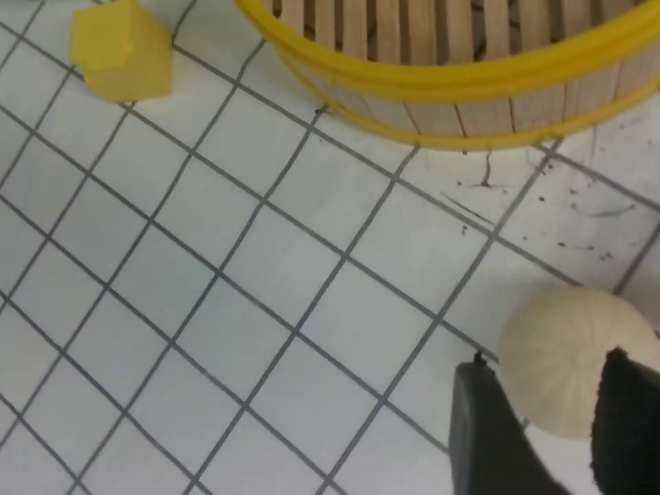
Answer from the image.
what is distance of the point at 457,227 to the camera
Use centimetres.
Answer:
Maybe 25.9 centimetres.
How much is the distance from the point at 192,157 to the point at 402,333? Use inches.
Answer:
I'd say 5.7 inches.
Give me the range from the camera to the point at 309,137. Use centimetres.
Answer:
29.7 centimetres, roughly.
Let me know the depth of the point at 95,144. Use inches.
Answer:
It's about 13.9 inches away.
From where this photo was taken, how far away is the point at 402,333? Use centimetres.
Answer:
Somewhere near 25.8 centimetres.
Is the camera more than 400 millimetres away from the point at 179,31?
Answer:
No.
